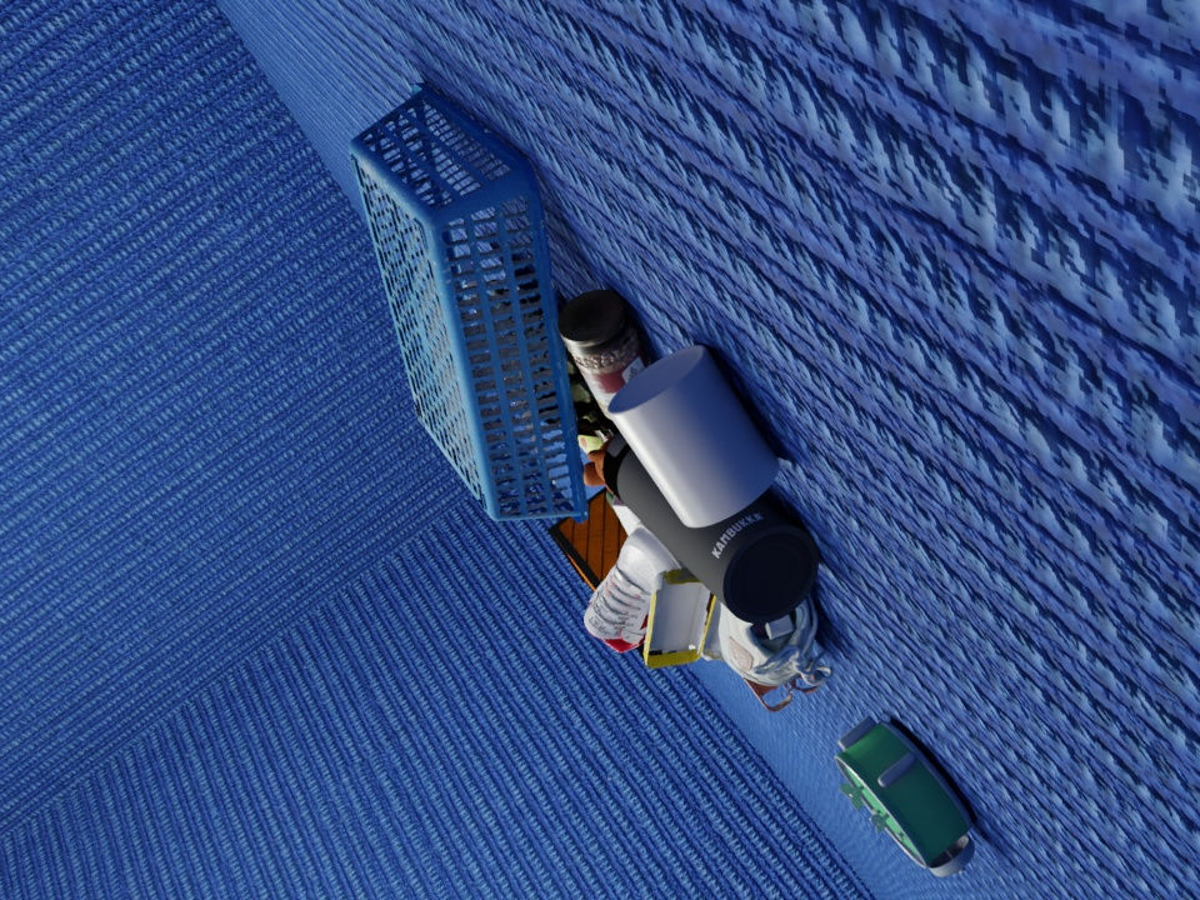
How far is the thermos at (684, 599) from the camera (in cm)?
130.0
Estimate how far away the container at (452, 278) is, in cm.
103.8
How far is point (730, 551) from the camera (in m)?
0.914
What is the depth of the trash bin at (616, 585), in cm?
146.2
